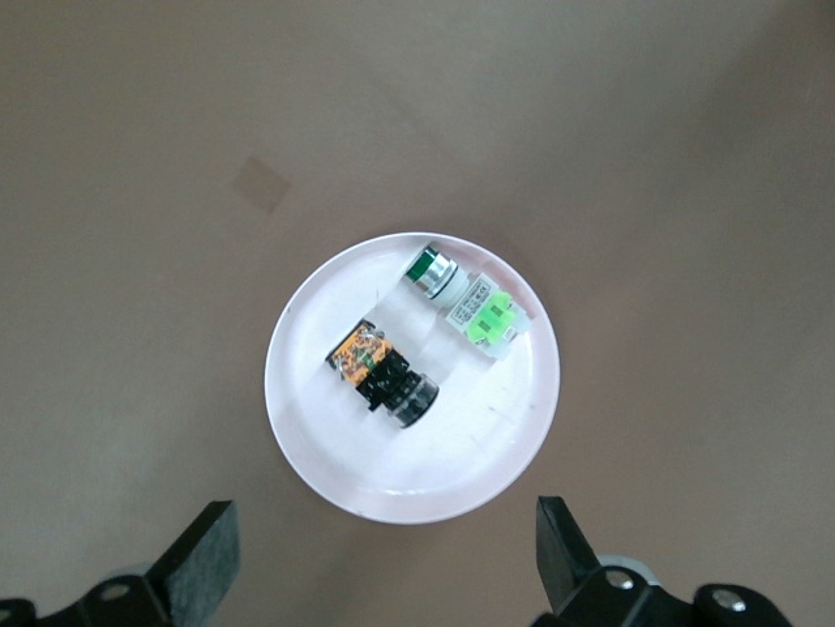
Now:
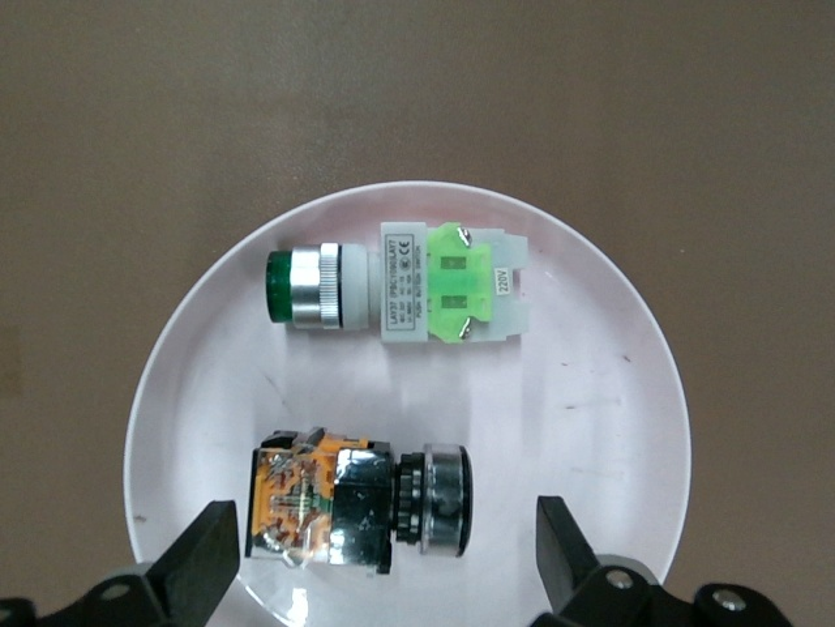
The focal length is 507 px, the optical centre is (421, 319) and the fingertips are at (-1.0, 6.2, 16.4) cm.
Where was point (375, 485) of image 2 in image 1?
[396, 372]
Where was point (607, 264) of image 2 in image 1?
[555, 360]
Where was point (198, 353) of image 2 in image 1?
[357, 259]
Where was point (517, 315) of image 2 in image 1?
[503, 351]
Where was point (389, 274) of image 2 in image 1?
[469, 295]
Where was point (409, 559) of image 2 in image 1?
[377, 415]
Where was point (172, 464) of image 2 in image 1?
[311, 296]
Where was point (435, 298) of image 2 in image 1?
[478, 318]
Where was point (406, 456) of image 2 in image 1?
[413, 372]
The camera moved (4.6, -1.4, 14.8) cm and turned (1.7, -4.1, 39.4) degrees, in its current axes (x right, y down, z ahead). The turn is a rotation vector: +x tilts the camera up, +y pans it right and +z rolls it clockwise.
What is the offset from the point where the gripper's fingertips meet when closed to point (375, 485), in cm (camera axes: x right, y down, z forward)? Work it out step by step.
In image 1: (396, 372)
Lens distortion: small
Corrected for the turn = (396, 372) rotated by (-1.7, 4.1, -39.4) degrees = (474, 378)
Shift in y = 378 - 485 = -107 px
Pixels from centre = 378 - 319 = 59 px
Depth = (focal length * move down - pixels from centre * move ahead) / shift = (507 * (-1.4) - 59 * 14.8) / (-107) = (-709.8 - 873.2) / (-107) = -1583 / (-107) = 14.8 cm
Right of the camera = (x - centre x) * depth / focal length = (375 - 421) * 14.8 / 507 = -1.3 cm
Down from the camera = (y - centre y) * depth / focal length = (485 - 319) * 14.8 / 507 = 4.8 cm
Offset = (right, down, depth) - fingertips = (-1.3, 4.8, 14.8) - (-1.0, 6.2, 16.4) = (-0.3, -1.4, -1.6) cm
Would the fingertips close on that exact spot? maybe
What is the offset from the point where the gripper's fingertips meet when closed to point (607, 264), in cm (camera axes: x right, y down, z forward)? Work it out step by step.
In image 1: (555, 360)
Lens distortion: small, but the point shifts too little to triangulate reliably
Estimated depth ≈ 17.2 cm
Right of the camera = (x - centre x) * depth / focal length = (607 - 421) * 17.2 / 507 = 6.3 cm
Down from the camera = (y - centre y) * depth / focal length = (264 - 319) * 17.2 / 507 = -1.9 cm
Offset = (right, down, depth) - fingertips = (6.3, -1.9, 17.2) - (-1.0, 6.2, 16.4) = (7.3, -8.1, 0.8) cm
Would the fingertips close on that exact spot? no
